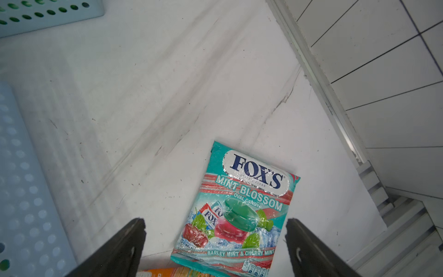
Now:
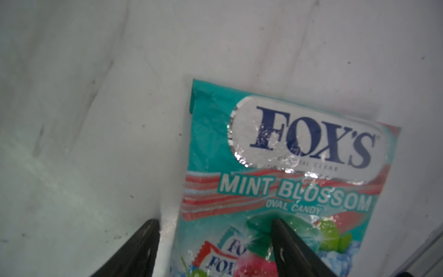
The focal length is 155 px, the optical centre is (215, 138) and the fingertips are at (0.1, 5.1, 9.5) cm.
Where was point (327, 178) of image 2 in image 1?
[261, 189]
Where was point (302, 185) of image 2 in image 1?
[250, 189]
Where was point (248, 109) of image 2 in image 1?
[231, 154]
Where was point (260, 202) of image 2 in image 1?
[231, 192]
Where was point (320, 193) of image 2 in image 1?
[258, 196]
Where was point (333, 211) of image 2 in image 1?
[264, 206]
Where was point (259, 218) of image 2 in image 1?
[230, 200]
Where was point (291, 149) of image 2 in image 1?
[246, 172]
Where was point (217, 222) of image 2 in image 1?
[212, 196]
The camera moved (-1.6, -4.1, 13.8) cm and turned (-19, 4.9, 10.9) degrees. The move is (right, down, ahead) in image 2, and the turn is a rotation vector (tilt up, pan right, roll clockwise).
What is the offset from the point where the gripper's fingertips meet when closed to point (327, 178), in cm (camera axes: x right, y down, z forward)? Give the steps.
Match in image 1: (261, 189)
Lens distortion: small
Without the rotation = (261, 189) rotated by (19, -4.9, -10.9) degrees = (249, 128)
Shift in x = 249 − 327 = -78 px
Pixels from centre = 249 − 215 = 34 px
Depth = (focal length × move right − pixels from centre × move ahead) ÷ shift = (155 × (-1.6) − 34 × 13.8) ÷ (-78) = (-248 − 469.2) ÷ (-78) = -717.2 ÷ (-78) = 9.2 cm
Right of the camera ≈ 6.7 cm
Down from the camera ≈ 2.2 cm
From the fingertips = (right, down, depth) − fingertips = (6.7, 2.2, 9.2) − (0.1, 5.1, 9.5) = (6.6, -2.9, -0.3) cm
If I closed now, would that point be between the fingertips? no
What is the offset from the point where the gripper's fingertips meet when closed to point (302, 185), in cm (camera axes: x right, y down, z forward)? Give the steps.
Match in image 1: (250, 189)
Lens distortion: small
Without the rotation = (250, 189) rotated by (19, -4.9, -10.9) degrees = (239, 130)
Shift in x = 239 − 302 = -63 px
Pixels from centre = 239 − 215 = 24 px
Depth = (focal length × move right − pixels from centre × move ahead) ÷ shift = (155 × (-1.6) − 24 × 13.8) ÷ (-63) = (-248 − 331.2) ÷ (-63) = -579.2 ÷ (-63) = 9.2 cm
Right of the camera ≈ 5.2 cm
Down from the camera ≈ 2.6 cm
From the fingertips = (right, down, depth) − fingertips = (5.2, 2.6, 9.2) − (0.1, 5.1, 9.5) = (5.1, -2.5, -0.3) cm
If I closed now, would that point be between the fingertips? no
